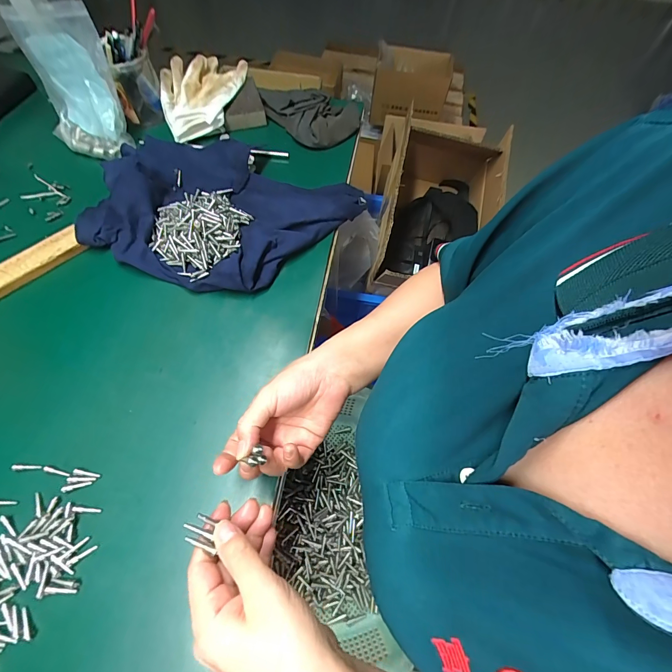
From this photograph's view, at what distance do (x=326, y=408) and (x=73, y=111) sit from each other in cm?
59.2

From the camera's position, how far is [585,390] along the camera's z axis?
0.152m

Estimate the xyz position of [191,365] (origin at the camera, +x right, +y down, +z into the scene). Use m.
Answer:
(-0.161, 0.033, 0.380)

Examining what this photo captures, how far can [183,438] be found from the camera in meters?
0.346

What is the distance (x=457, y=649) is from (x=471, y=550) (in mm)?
46

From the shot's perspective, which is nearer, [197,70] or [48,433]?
[48,433]

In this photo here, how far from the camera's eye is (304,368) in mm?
306

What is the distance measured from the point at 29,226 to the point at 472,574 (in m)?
0.621

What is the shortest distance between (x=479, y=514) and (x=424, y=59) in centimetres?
168.8

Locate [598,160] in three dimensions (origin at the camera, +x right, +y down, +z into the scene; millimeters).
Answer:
(151, -101, 196)

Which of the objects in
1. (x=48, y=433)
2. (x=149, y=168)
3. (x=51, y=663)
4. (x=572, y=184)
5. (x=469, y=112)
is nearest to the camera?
(x=572, y=184)

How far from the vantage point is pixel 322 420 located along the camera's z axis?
315mm

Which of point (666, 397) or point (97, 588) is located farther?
point (97, 588)

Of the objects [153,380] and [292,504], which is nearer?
[153,380]

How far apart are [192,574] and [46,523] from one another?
0.185 m

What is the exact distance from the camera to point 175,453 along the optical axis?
1.117ft

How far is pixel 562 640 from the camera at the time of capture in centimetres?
14.2

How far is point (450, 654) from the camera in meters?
0.170

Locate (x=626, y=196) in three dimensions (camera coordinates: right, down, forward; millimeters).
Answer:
(150, -72, 176)

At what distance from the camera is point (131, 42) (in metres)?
0.465

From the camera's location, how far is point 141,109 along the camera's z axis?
0.547 metres

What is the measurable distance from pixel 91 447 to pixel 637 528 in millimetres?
414

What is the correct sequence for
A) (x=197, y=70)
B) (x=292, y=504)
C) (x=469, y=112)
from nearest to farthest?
(x=292, y=504) < (x=197, y=70) < (x=469, y=112)
